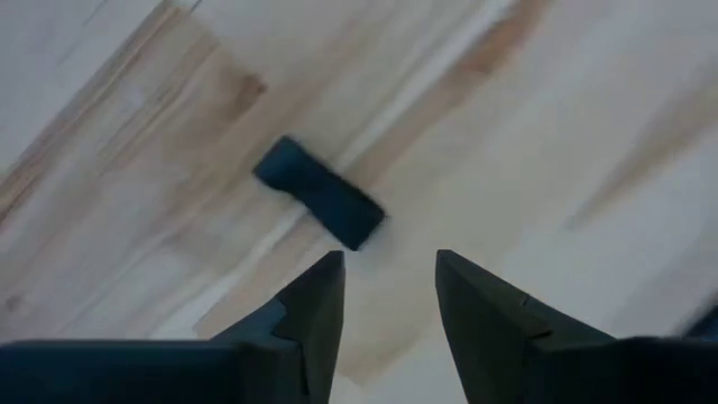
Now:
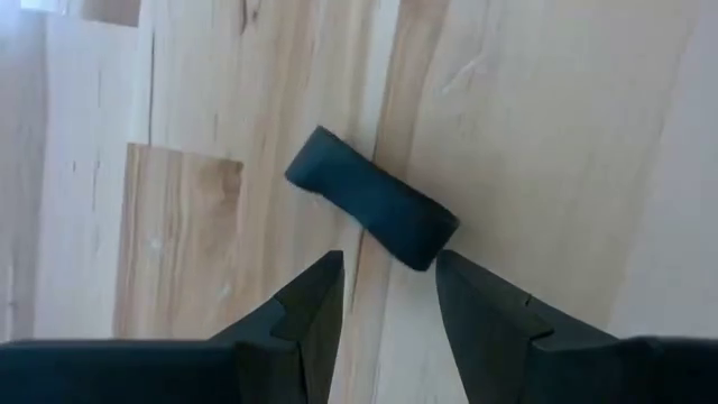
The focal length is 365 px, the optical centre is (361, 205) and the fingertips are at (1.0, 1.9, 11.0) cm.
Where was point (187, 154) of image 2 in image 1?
[223, 48]
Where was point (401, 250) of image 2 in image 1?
[338, 232]
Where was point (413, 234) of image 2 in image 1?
[351, 222]
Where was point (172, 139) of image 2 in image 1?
[216, 25]
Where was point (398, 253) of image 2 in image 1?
[336, 233]
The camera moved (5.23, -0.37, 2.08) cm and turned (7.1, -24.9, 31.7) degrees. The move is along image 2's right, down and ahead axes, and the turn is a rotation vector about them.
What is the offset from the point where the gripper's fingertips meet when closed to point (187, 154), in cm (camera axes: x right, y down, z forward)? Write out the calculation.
Match in image 1: (223, 48)
Lens distortion: small
Corrected for the turn = (223, 48) rotated by (-7.1, 24.9, -31.7) degrees = (340, 152)
Parallax in x = 340 - 187 = 153 px
Pixels from centre = 340 - 361 = -21 px
Depth = (focal length · move right - pixels from centre · move ahead) / parallax = (365 · 5.23 - (-21) · 2.08) / 153 = (1908.95 - (-43.68)) / 153 = 1952.63 / 153 = 12.8 cm
Right of the camera = (x - centre x) · depth / focal length = (187 - 361) · 12.8 / 365 = -6.1 cm
Down from the camera = (y - centre y) · depth / focal length = (154 - 205) · 12.8 / 365 = -1.8 cm
Offset = (right, down, depth) - fingertips = (-6.1, -1.8, 12.8) - (1.0, 1.9, 11.0) = (-7.1, -3.7, 1.8) cm
Would the fingertips close on that exact spot? no
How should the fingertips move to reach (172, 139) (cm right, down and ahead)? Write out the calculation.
Match in image 1: (216, 25)
Lens distortion: small
Corrected for the turn = (216, 25) rotated by (-7.1, 24.9, -31.7) degrees = (327, 140)
Parallax in x = 327 - 172 = 155 px
Pixels from centre = 327 - 361 = -34 px
Depth = (focal length · move right - pixels from centre · move ahead) / parallax = (365 · 5.23 - (-34) · 2.08) / 155 = (1908.95 - (-70.72)) / 155 = 1979.67 / 155 = 12.8 cm
Right of the camera = (x - centre x) · depth / focal length = (172 - 361) · 12.8 / 365 = -6.6 cm
Down from the camera = (y - centre y) · depth / focal length = (139 - 205) · 12.8 / 365 = -2.3 cm
Offset = (right, down, depth) - fingertips = (-6.6, -2.3, 12.8) - (1.0, 1.9, 11.0) = (-7.6, -4.2, 1.8) cm
Would the fingertips close on that exact spot? no
